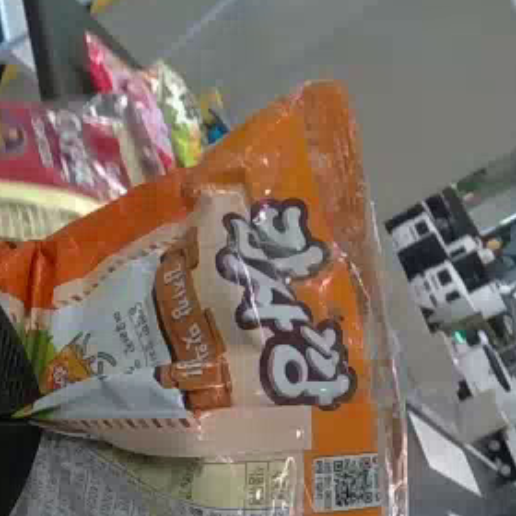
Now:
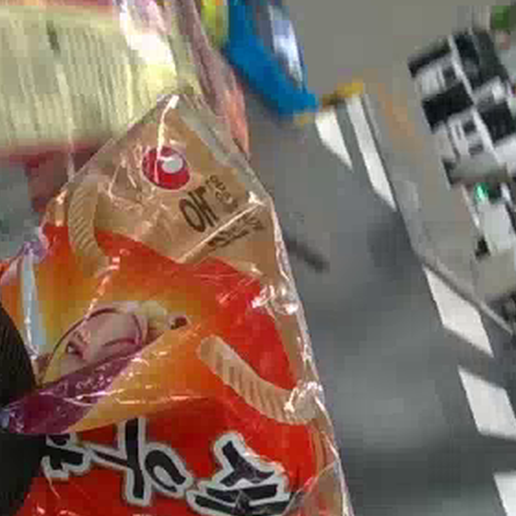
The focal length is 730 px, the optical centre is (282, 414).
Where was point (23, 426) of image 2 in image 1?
moved
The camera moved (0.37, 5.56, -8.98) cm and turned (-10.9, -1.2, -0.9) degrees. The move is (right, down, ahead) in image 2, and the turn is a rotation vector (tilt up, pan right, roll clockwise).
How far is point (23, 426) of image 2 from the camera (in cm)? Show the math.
Match in image 1: it moved, so can't triangulate
Depth ≈ 16.0 cm
